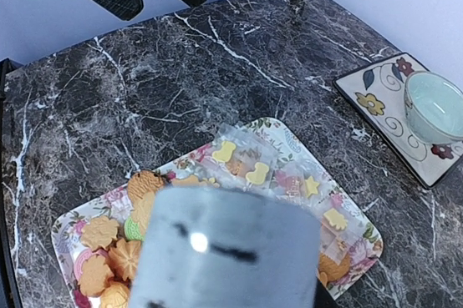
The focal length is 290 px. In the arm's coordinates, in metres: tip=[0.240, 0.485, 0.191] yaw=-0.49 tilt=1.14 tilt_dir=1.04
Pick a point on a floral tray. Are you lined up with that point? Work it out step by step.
Floral tray: at (114, 204)
Where the gripper would land if lowered vertically: (223, 300)
Gap right in the picture ~ -0.116 m
Gap up in the picture ~ 0.091 m
Picture right, in the arm's axes = (cos(yaw), sin(yaw)) = (cos(-0.49), sin(-0.49)) = (0.882, -0.471)
Picture up, in the arm's axes = (-sin(yaw), cos(yaw)) = (0.471, 0.882)
Move = gap right * picture right + gap up * picture up = -0.116 * (0.882, -0.471) + 0.091 * (0.471, 0.882) = (-0.059, 0.135) m
Goal = tip + move = (0.240, 0.485) + (-0.059, 0.135) = (0.181, 0.620) m
Length of the move = sqrt((-0.059)**2 + 0.135**2) = 0.147 m
Lined up (within 0.02 m)? 0.147 >= 0.02, so no
